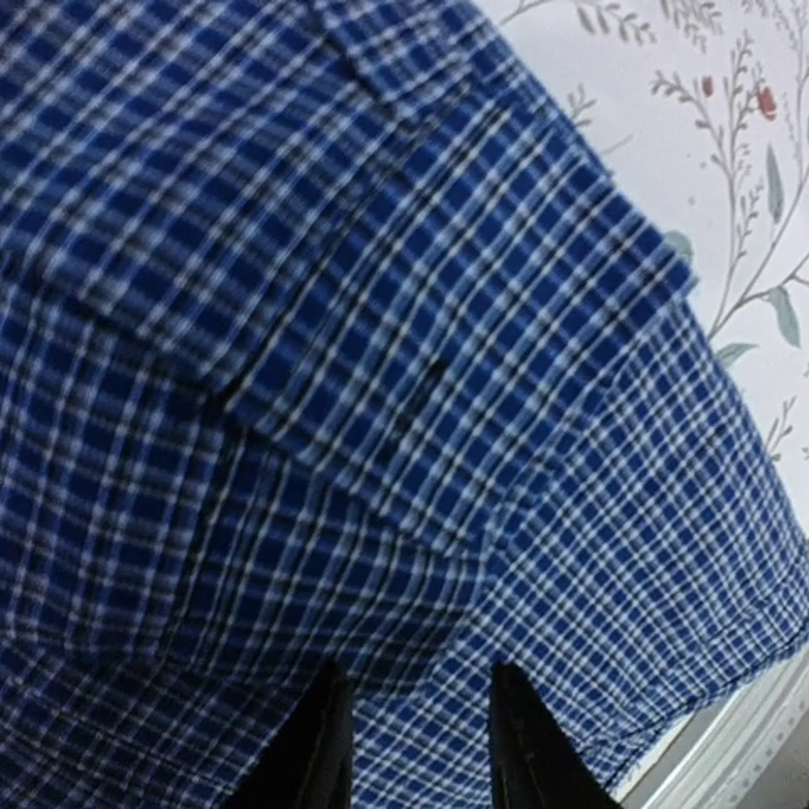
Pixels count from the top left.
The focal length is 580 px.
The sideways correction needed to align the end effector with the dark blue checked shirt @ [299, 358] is 15 millimeters to the left.
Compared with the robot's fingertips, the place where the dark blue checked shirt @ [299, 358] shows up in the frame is higher.
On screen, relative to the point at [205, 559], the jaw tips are lower.
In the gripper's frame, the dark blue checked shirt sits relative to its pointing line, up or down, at 61 millimeters up.
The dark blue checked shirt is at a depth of 71 millimeters.
